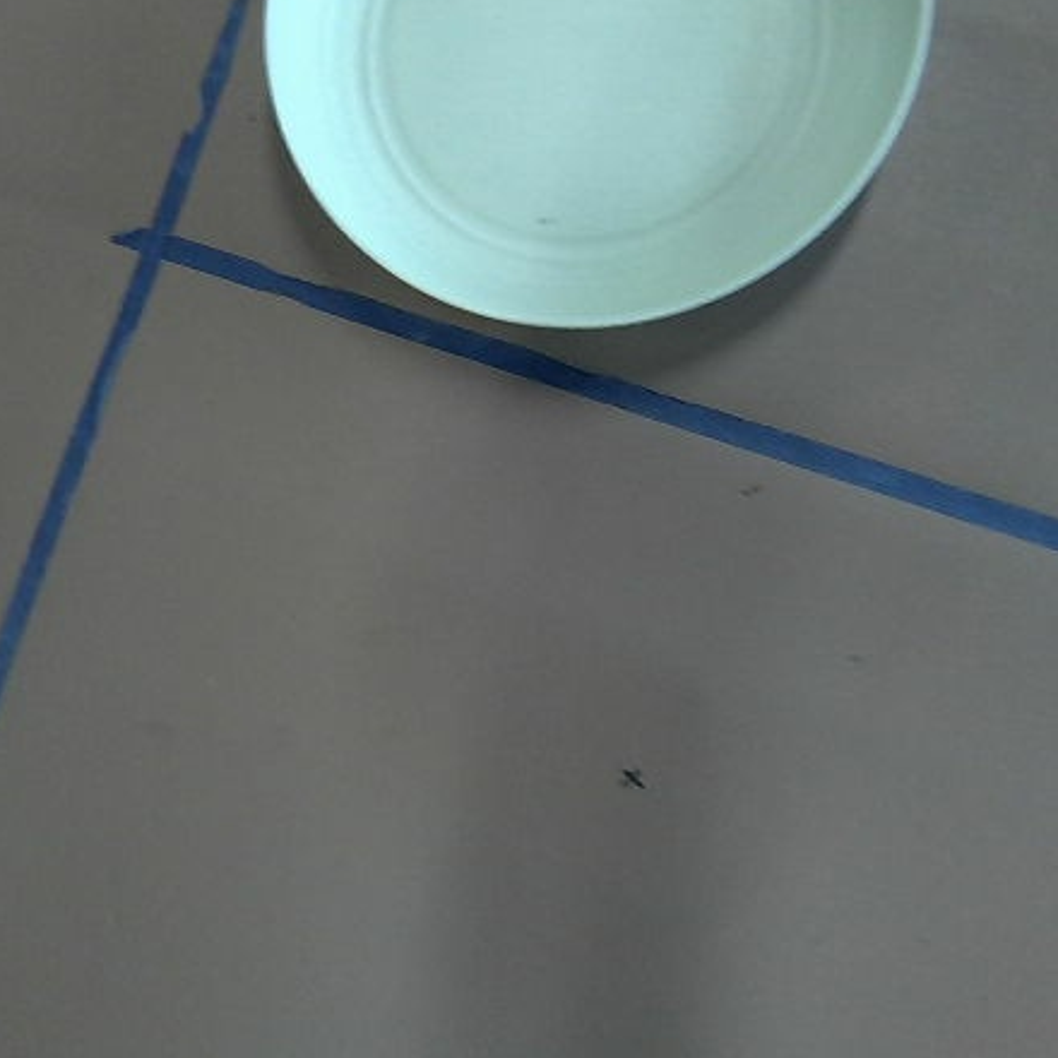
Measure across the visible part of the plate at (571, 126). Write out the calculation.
Actual size ≈ 21.2 cm
Edge pixels: (280, 125), (898, 125)
Apparent size = 898 - 280 = 618 px
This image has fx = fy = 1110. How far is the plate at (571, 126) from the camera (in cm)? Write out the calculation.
Distance = focal length * actual size / apparent size = 1110 * 21.2 / 618 = 38.1 cm
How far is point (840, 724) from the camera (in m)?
0.37
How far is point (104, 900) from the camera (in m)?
0.41
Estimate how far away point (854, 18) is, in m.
0.38
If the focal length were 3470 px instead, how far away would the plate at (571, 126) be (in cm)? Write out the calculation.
Distance = focal length * actual size / apparent size = 3470 * 21.2 / 618 = 119.0 cm
